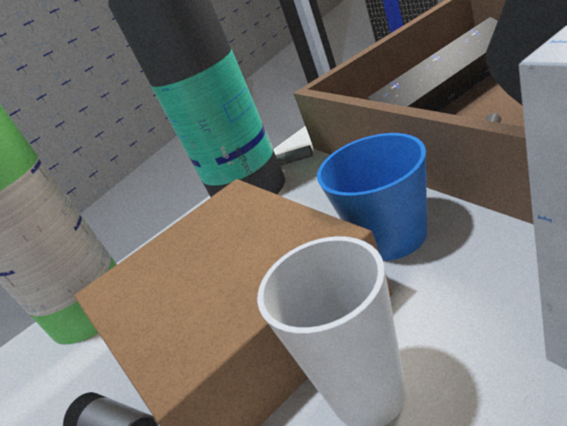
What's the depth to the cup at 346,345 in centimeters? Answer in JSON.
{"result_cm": 22.3}
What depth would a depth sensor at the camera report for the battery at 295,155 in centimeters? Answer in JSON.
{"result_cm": 56.6}
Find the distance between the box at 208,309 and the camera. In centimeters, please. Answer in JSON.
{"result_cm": 31.2}
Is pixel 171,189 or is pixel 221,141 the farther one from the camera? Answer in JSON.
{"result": "pixel 171,189"}
